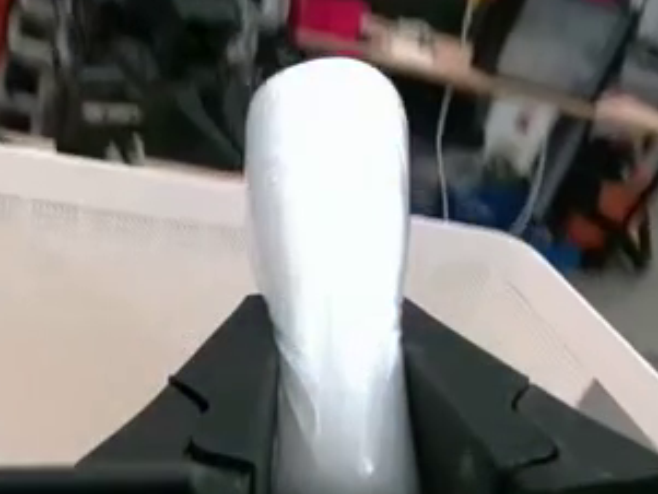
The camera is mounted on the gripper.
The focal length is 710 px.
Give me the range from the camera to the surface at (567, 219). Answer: 3.23 meters.
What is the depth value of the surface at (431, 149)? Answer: 2.99 meters.
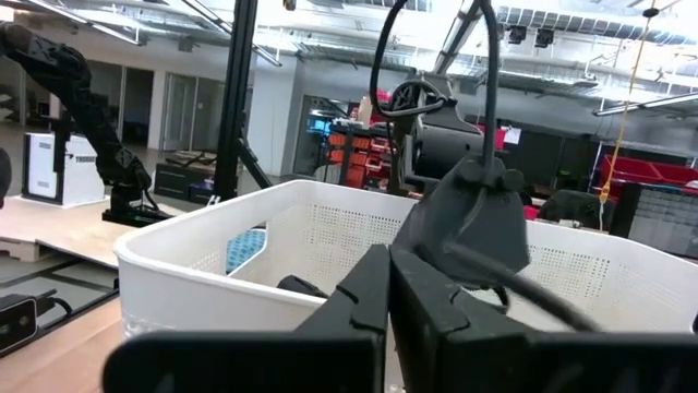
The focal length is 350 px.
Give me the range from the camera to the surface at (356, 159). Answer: 2.49 meters.
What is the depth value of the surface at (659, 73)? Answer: 3.75 meters.
